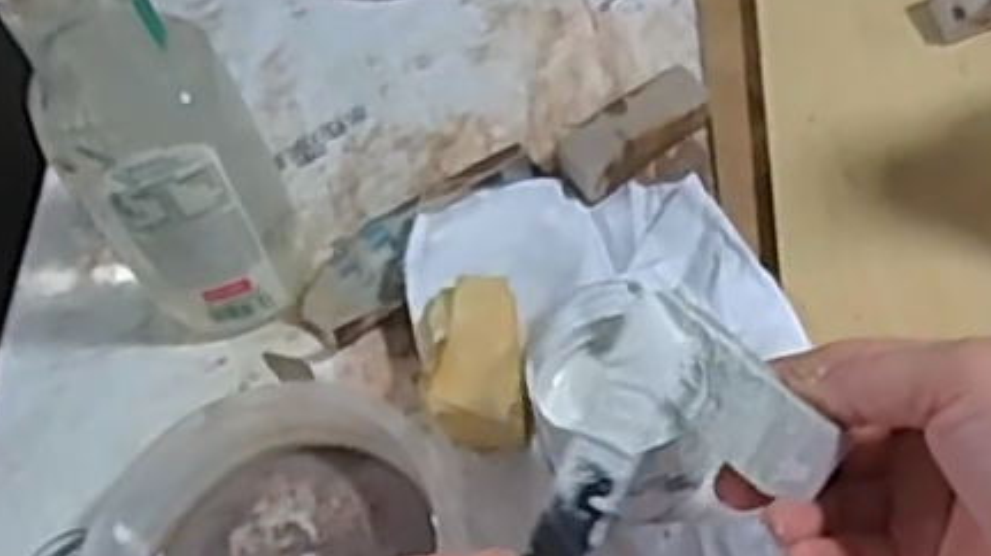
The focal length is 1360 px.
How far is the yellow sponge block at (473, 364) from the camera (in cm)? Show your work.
Endpoints: (470, 275), (479, 452)
True span ≈ 6.7 cm
Span in pixels = sqrt((479 - 470)^2 + (452 - 275)^2) = 177 px
Distance from the camera = focal length * true span / span in pixels = 1360 * 6.7 / 177 = 51.5 cm
